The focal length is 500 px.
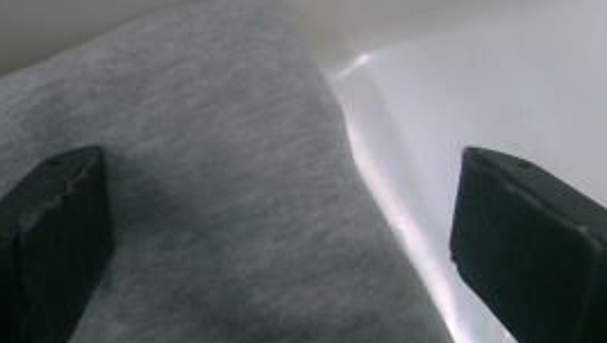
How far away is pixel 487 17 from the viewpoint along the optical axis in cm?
16.5

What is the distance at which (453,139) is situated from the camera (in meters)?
0.156

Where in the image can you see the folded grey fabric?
(210, 210)

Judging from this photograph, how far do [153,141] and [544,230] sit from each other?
0.262ft

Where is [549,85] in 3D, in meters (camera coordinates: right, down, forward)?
(0.074, -0.027, 0.161)

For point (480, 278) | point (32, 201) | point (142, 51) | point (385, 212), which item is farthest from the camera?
point (385, 212)

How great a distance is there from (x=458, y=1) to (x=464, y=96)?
3.2 centimetres

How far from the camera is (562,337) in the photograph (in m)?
0.077

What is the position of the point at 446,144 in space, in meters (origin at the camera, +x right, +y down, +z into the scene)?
(0.042, -0.009, 0.156)

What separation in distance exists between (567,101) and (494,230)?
0.090 m

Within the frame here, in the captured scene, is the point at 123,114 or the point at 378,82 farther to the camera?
the point at 378,82

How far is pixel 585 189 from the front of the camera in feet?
0.507

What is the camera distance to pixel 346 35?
16.1 cm

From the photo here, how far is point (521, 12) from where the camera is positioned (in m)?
0.166

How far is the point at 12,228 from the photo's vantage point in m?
0.061

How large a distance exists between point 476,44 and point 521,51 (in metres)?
0.014

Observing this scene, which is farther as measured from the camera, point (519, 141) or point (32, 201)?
point (519, 141)

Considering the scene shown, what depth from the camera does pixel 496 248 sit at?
90 mm
